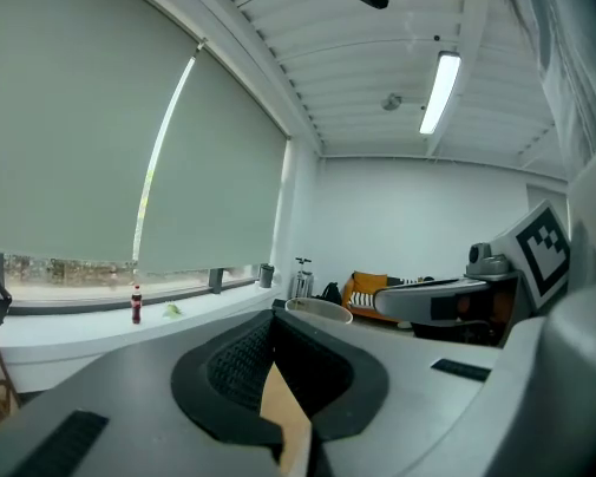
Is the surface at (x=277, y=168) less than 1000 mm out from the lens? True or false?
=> False
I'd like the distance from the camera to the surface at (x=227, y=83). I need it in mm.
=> 1294 mm
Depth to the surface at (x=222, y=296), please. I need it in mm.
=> 1730 mm
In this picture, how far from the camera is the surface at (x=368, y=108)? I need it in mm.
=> 2176 mm
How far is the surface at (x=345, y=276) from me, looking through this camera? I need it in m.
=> 3.357 m
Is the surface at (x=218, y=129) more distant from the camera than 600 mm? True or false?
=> True
